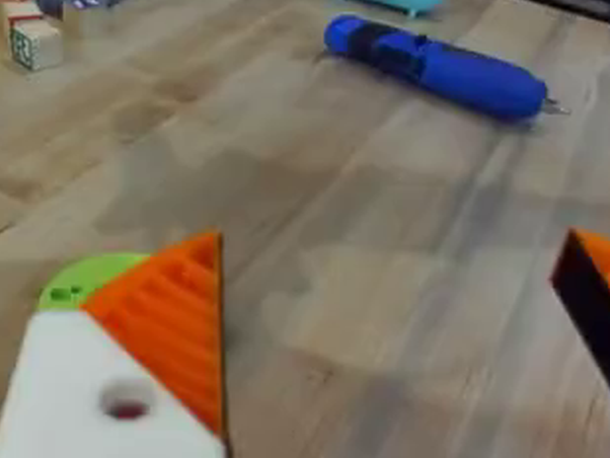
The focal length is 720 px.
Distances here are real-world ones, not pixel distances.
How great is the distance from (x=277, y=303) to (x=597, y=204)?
282mm

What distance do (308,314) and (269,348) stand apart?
3.7 cm

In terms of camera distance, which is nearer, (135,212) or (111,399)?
(111,399)

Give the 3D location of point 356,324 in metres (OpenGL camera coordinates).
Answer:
(0.028, -0.054, -0.409)

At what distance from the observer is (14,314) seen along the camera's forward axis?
36.5cm

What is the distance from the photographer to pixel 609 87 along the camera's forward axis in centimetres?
74.7

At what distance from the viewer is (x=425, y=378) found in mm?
388

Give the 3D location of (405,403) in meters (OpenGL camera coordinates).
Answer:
(0.050, -0.088, -0.372)

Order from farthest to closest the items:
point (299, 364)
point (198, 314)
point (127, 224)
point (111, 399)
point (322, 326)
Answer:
1. point (127, 224)
2. point (322, 326)
3. point (299, 364)
4. point (198, 314)
5. point (111, 399)

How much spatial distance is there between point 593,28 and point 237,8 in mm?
428

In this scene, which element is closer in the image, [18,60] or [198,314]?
[198,314]

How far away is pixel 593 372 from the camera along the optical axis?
417 mm

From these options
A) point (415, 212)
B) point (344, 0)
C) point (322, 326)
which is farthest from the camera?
point (344, 0)

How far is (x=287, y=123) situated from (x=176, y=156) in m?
0.11

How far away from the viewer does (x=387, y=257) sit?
0.46 m

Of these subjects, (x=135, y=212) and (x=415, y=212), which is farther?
(x=415, y=212)

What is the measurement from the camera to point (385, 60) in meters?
0.66

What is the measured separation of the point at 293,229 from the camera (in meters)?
0.47

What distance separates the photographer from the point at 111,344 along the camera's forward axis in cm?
11.8

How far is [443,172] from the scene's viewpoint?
0.56 meters

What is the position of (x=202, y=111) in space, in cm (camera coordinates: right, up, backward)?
(-8.2, 9.4, -56.9)

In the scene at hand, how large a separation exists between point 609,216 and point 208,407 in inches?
19.76

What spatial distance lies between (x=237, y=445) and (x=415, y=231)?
215mm
